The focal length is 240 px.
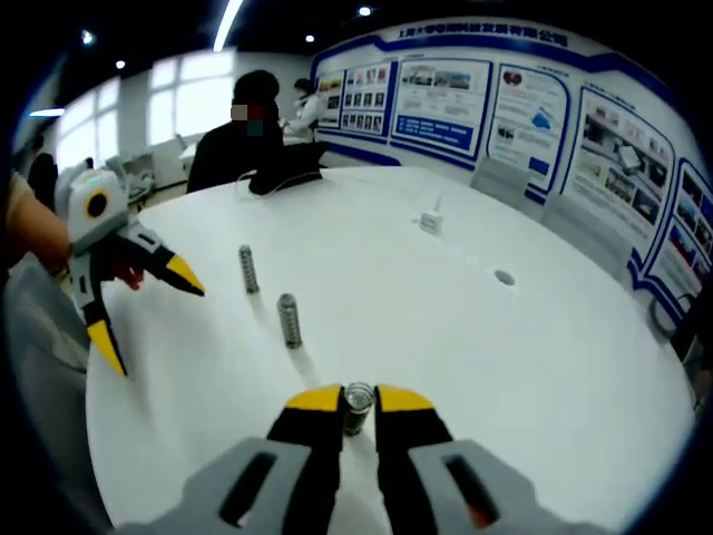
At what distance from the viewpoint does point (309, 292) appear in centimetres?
26.2

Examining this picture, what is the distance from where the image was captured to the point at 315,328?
8.74 inches

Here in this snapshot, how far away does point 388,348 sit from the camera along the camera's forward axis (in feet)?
0.696

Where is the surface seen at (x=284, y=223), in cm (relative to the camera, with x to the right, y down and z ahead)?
(-13.5, -9.3, 39.8)

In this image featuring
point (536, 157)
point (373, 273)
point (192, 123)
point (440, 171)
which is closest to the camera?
point (373, 273)

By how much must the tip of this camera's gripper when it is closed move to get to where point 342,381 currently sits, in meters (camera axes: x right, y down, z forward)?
(-0.019, 0.026, 0.054)

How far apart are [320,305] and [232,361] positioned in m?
0.110

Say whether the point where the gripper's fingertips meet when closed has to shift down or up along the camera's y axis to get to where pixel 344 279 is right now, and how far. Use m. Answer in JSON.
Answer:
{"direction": "up", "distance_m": 0.057}

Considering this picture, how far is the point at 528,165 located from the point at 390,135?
1.718 m

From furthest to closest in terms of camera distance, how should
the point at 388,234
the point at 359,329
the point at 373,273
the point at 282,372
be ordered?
1. the point at 388,234
2. the point at 373,273
3. the point at 359,329
4. the point at 282,372

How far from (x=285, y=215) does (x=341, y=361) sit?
32.3 cm

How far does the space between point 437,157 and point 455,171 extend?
25.5 cm

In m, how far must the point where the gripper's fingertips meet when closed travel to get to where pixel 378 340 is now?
0.094

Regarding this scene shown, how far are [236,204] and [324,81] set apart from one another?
13.918 feet

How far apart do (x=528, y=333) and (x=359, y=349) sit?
21.9cm

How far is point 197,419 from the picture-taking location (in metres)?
0.125

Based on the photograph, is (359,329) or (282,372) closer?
(282,372)

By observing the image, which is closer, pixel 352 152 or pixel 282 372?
pixel 282 372

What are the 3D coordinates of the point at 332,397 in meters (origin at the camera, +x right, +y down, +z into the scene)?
(-0.011, 0.049, 0.086)

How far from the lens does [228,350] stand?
0.185 metres

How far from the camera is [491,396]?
0.564 ft

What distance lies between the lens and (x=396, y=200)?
1.849ft

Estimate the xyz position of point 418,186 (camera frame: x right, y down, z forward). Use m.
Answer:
(0.189, -0.290, 0.710)

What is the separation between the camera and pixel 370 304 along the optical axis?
0.843 ft

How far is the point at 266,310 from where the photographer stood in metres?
0.232

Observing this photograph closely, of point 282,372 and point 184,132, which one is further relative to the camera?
point 184,132

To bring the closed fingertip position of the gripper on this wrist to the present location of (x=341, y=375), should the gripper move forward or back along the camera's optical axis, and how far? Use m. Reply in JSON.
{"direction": "forward", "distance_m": 0.059}
